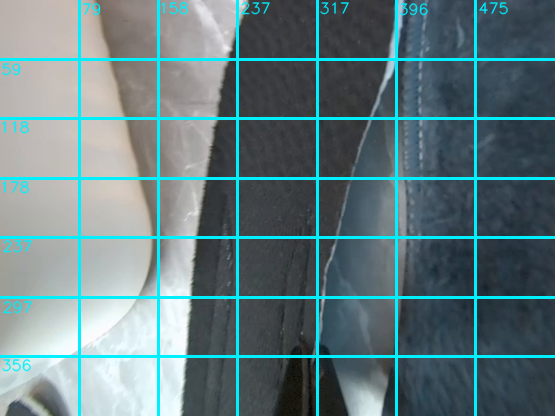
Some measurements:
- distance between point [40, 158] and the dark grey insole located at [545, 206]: 152 millimetres
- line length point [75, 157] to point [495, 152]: 142 millimetres
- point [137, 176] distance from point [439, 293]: 140 millimetres
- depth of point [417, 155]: 90 millimetres
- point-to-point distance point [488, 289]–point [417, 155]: 40 millimetres
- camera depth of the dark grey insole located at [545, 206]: 70 millimetres
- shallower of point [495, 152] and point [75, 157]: point [495, 152]
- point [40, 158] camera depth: 111 millimetres
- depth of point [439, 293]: 86 millimetres
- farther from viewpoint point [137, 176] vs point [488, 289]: point [137, 176]
